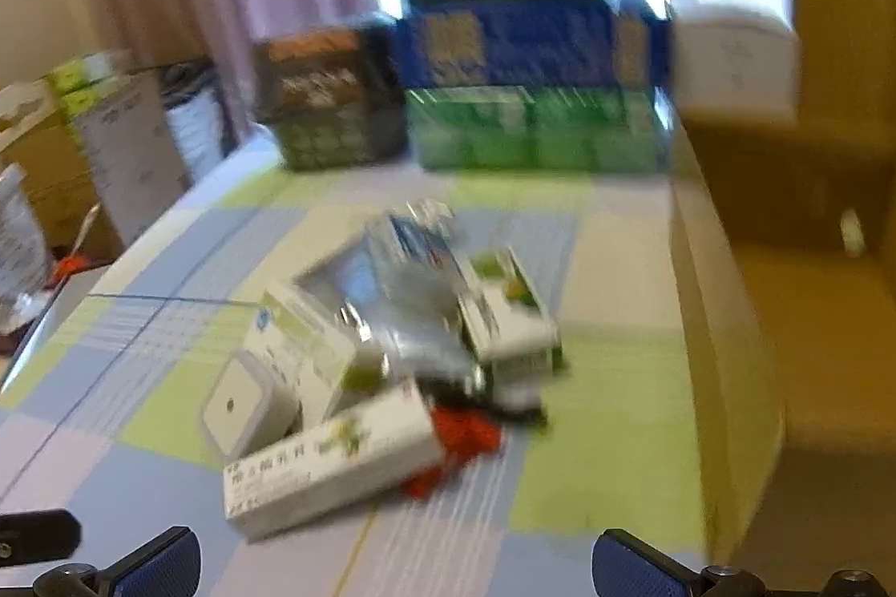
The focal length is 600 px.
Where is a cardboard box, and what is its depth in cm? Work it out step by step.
Pixel: (365, 451)
Edges: (225, 515), (431, 419)
Apparent size = √((431 − 225)² + (515 − 419)²) = 227 px
True size ≈ 12.7 cm
Distance from the camera = focal length × true size ÷ apparent size = 600 × 12.7 ÷ 227 = 33.6 cm
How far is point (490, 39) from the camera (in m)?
0.513
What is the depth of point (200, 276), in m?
0.571
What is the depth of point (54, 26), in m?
1.556
